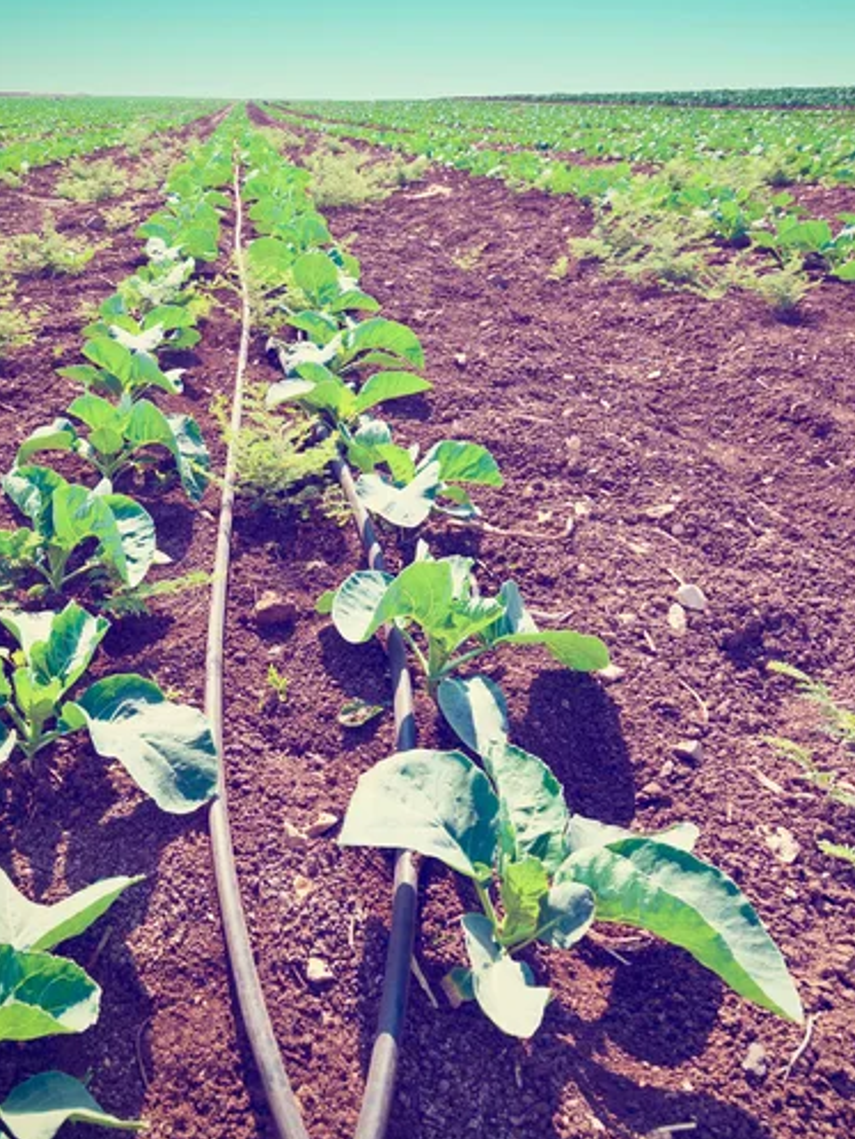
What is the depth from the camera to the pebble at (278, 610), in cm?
268.6
